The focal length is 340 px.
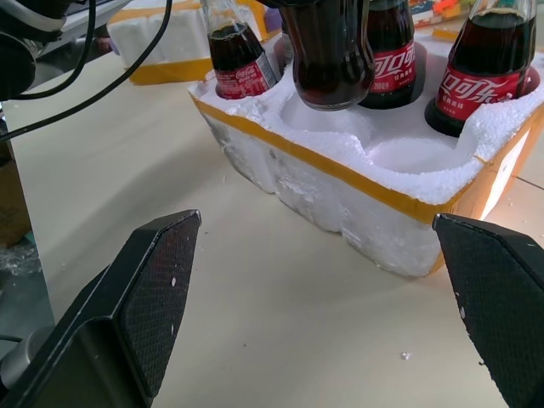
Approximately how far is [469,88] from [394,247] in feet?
0.374

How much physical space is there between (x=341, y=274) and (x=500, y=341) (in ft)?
0.618

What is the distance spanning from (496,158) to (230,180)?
24.1 centimetres

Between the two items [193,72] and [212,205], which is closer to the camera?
[212,205]

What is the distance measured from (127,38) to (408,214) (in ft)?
1.695

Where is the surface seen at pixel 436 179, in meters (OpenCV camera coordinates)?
(0.088, -0.013, 0.175)

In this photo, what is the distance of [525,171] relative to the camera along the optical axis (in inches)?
11.00

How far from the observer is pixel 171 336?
76mm

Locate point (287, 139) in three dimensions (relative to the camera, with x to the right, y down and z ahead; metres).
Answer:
(0.013, -0.043, 0.227)

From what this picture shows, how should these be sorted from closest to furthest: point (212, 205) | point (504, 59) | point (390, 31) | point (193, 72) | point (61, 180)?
1. point (504, 59)
2. point (390, 31)
3. point (212, 205)
4. point (61, 180)
5. point (193, 72)

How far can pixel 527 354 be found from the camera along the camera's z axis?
64 mm

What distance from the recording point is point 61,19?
0.265m

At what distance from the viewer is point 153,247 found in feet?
0.229

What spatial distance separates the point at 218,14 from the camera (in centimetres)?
25.8

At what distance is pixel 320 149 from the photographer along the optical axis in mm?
214

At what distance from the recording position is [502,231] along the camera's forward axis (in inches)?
3.01

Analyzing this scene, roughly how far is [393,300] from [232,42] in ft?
0.760

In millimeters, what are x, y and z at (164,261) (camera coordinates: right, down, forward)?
(-23, 13, 73)

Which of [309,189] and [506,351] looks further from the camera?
[309,189]

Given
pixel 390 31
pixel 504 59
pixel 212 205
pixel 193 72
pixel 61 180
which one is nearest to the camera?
pixel 504 59

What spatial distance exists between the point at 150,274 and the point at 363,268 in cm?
21.7

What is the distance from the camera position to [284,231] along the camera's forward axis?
0.973 ft
